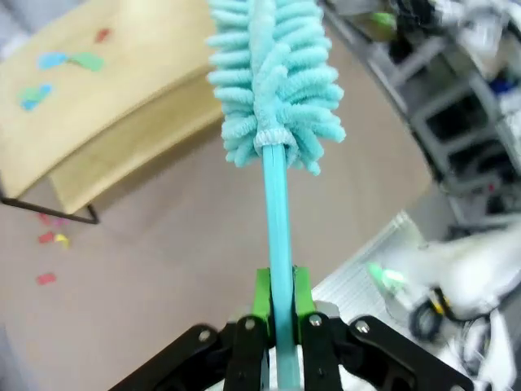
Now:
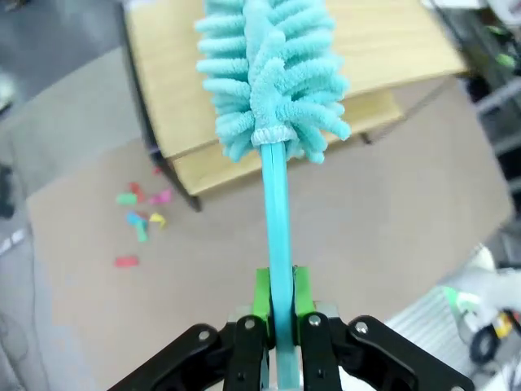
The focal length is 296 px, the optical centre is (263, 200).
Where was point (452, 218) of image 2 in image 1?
[355, 198]
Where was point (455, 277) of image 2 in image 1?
[378, 254]
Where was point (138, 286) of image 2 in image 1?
[58, 299]
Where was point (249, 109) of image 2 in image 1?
moved
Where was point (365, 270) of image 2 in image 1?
[260, 262]
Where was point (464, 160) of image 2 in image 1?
[367, 136]
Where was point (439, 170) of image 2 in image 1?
[335, 151]
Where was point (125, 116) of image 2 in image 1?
hidden
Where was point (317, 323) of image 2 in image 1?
on the gripper
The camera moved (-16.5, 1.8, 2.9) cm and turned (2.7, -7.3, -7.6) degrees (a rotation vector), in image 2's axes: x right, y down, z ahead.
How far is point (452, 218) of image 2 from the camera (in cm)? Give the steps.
In image 1: (355, 198)
Lens distortion: too large to triangulate
Depth by eye ≈ 64.0 cm
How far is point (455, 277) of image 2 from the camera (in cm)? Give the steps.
In image 1: (378, 254)
Lens distortion: too large to triangulate
Depth by eye ≈ 75.7 cm
